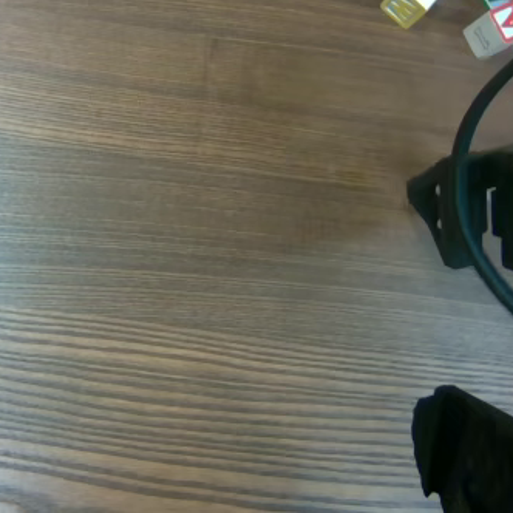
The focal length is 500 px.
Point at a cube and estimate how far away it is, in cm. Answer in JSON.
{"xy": [501, 27], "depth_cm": 39.1}
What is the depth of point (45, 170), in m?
0.360
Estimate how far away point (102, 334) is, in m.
0.351
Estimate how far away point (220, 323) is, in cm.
36.3
